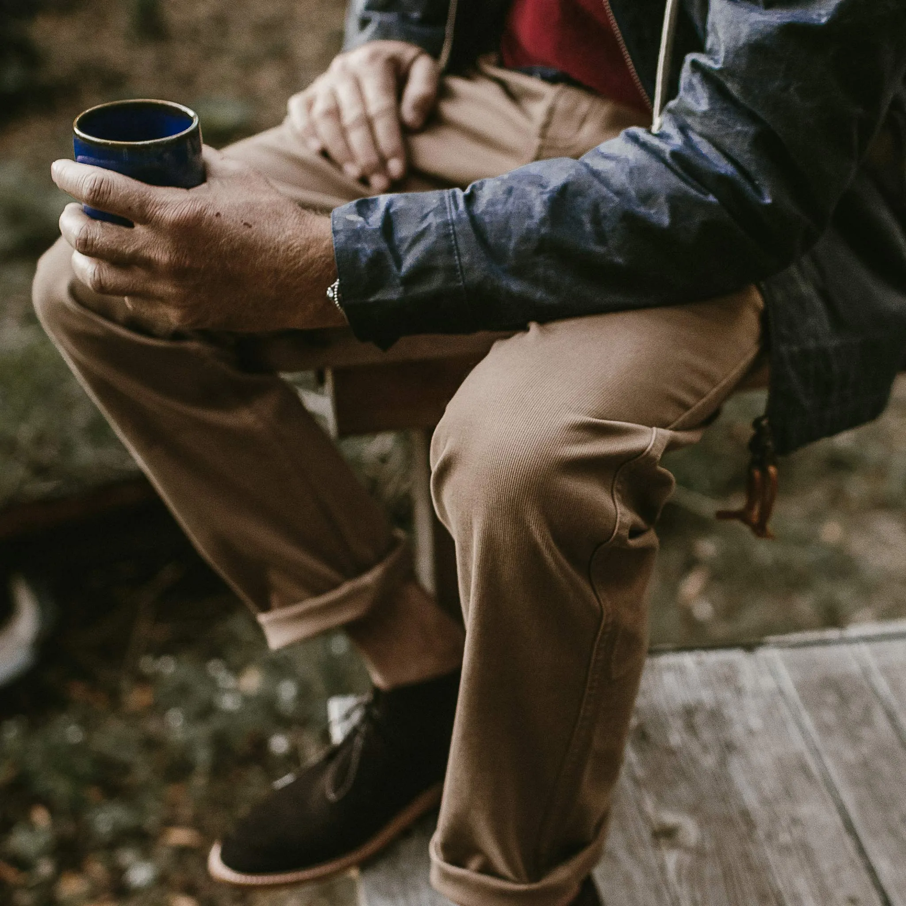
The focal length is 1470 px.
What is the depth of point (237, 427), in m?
1.436
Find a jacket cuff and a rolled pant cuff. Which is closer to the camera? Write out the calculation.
Jacket cuff: pixel (401, 266), depth ≈ 125.9 cm
Rolled pant cuff: pixel (338, 601), depth ≈ 149.6 cm
Depths: 125.9 < 149.6
Answer: jacket cuff
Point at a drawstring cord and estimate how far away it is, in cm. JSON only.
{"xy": [758, 483], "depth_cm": 140.6}
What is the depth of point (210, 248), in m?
1.258
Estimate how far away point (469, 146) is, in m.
1.540
